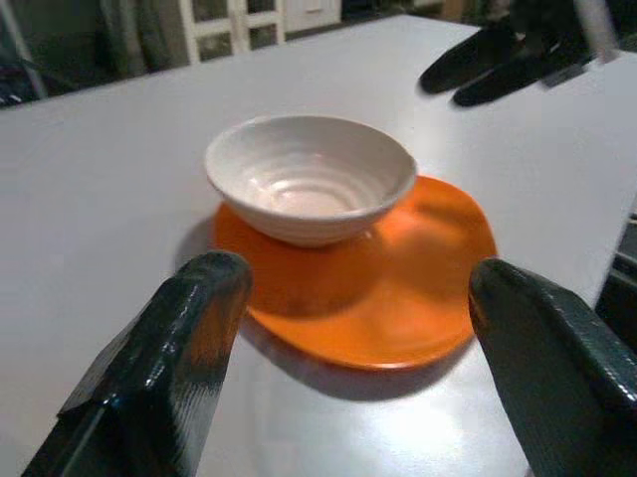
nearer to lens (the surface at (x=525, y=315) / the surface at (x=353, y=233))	the surface at (x=525, y=315)
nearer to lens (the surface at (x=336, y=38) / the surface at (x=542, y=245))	the surface at (x=542, y=245)
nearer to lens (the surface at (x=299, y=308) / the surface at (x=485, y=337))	the surface at (x=485, y=337)
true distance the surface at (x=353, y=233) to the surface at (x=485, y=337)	18.1 centimetres
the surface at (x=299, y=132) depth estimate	33.3 centimetres
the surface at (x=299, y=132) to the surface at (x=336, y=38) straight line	55.5 centimetres
